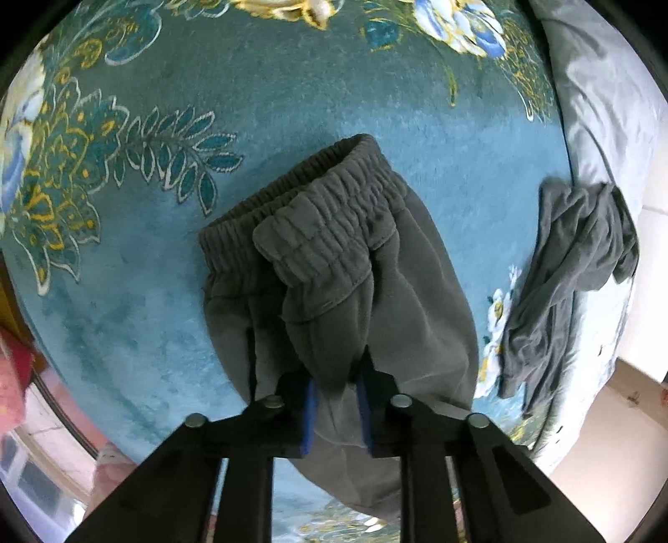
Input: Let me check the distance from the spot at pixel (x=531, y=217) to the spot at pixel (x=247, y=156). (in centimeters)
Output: 33.1 cm
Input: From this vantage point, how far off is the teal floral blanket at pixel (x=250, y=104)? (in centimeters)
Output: 13.7 cm
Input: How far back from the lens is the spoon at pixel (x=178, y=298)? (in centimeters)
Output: I can't answer that: there isn't a spoon in the photo.
